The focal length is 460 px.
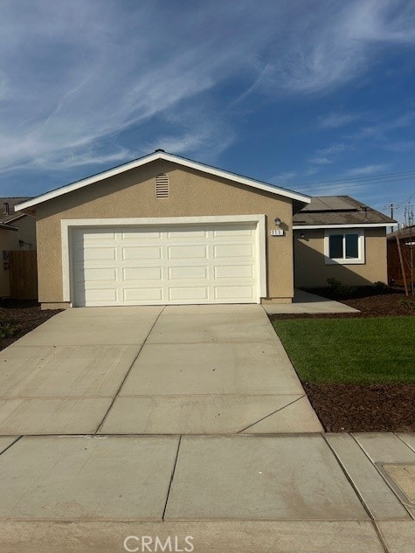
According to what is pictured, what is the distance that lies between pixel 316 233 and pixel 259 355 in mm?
11989

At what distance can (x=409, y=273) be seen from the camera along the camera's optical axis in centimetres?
1877

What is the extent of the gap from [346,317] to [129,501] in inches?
310

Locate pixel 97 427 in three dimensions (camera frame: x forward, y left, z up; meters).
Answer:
(5.16, 1.24, -1.70)

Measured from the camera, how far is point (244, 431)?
16.4 feet

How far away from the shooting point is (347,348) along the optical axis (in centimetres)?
777

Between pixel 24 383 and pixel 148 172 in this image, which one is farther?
pixel 148 172

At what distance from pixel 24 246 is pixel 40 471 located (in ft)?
67.1

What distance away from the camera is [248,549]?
310cm

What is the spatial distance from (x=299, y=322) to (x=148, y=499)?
654 centimetres

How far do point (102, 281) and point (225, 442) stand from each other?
8.53m

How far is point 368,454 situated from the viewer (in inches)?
170

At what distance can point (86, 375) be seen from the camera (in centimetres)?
688

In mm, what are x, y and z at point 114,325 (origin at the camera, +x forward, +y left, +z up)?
(10028, 2043, -1069)

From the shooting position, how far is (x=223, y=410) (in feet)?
18.2

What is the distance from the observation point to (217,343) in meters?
8.30

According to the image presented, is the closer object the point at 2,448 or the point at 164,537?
the point at 164,537

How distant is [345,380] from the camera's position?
6231 mm

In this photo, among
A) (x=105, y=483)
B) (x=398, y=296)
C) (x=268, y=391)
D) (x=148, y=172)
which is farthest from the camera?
(x=398, y=296)

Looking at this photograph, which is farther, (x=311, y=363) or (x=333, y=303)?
(x=333, y=303)

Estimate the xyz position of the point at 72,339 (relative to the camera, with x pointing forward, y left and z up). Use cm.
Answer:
(890, 263, -122)

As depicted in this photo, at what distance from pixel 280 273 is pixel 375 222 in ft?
25.0

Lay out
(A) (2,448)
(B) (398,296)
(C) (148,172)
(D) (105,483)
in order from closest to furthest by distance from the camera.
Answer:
1. (D) (105,483)
2. (A) (2,448)
3. (C) (148,172)
4. (B) (398,296)
